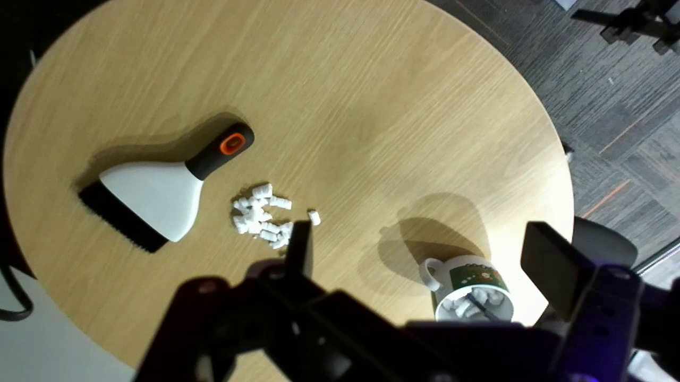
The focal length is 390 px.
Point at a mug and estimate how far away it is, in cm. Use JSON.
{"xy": [461, 274], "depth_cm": 57.3}
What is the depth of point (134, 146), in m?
0.555
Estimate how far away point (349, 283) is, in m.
0.676
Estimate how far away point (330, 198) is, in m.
0.584
